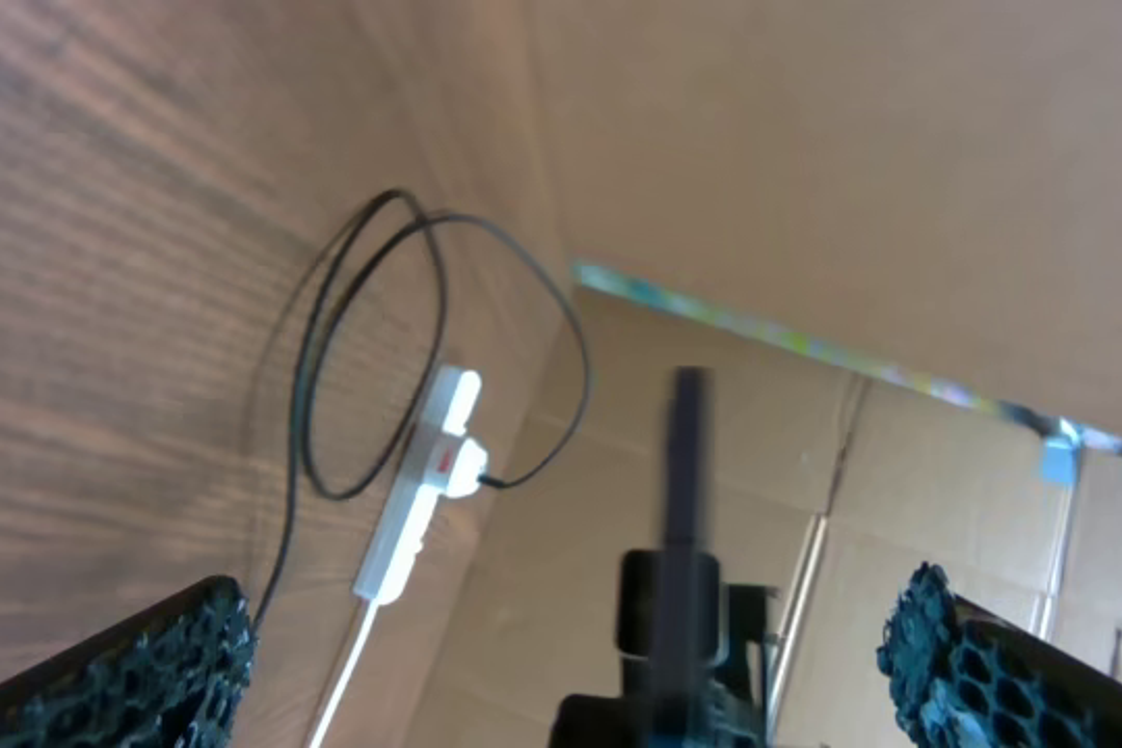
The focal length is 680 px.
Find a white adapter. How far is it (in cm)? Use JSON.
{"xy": [445, 458], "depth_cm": 54.6}
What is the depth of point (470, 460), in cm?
56.5
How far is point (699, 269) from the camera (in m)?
0.84
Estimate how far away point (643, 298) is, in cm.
101.3
